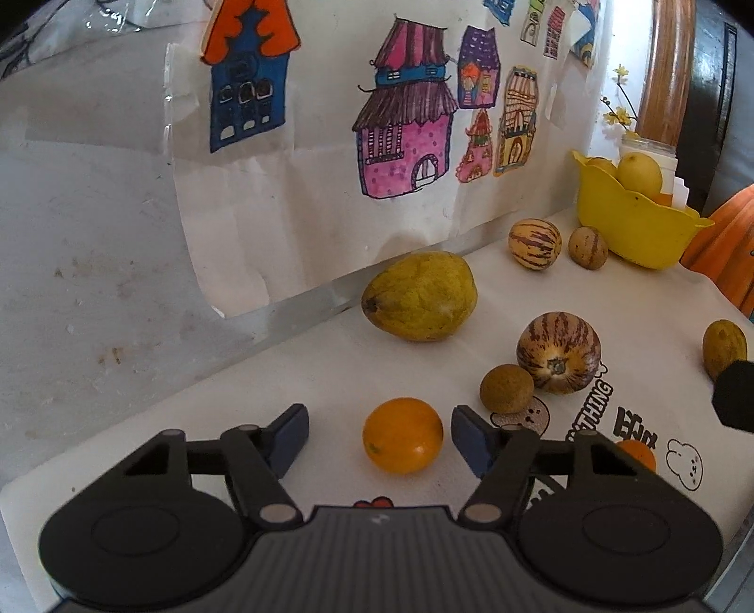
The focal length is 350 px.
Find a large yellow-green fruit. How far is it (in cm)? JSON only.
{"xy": [420, 297], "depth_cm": 18.8}
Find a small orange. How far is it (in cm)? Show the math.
Pixel: (403, 435)
Edge pixels: (362, 436), (443, 436)
Size in pixels = 443 - 362 = 81 px
Physical size ≈ 3.5 cm
Depth = focal length · physical size / size in pixels = 350 · 3.5 / 81 = 15.1 cm
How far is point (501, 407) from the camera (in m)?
0.173
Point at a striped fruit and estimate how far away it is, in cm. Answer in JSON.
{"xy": [559, 352], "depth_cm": 17.5}
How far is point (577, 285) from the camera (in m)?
0.302
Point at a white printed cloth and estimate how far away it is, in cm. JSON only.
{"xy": [330, 368], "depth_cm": 19.5}
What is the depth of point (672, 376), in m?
0.215
